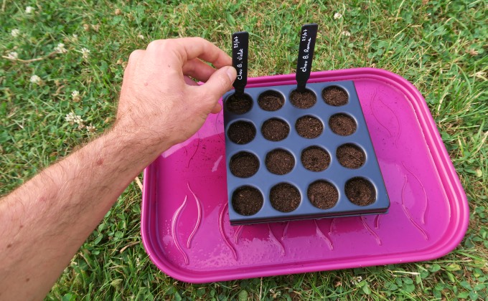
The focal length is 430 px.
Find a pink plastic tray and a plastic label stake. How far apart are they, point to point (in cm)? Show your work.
Pink plastic tray: at (308, 243), depth ≈ 52.9 cm
Plastic label stake: at (306, 54), depth ≈ 50.8 cm
Gap across the image ≈ 22.5 cm
Depth gap = 52.9 - 50.8 = 2.1 cm
Total distance = √(gap across the image² + depth gap²) = √(22.5² + 2.1²) = 22.6 cm
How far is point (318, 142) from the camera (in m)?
0.528
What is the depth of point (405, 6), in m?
0.712
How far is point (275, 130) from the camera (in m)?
0.547
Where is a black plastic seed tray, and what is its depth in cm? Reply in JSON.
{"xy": [299, 155], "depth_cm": 52.2}
